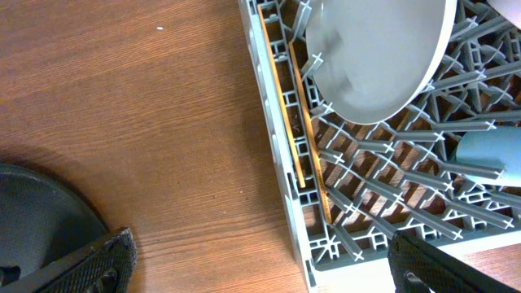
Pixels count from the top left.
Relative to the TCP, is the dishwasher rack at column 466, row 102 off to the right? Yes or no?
yes
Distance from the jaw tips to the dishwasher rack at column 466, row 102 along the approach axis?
0.274 m
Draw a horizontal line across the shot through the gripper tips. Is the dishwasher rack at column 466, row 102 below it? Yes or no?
no
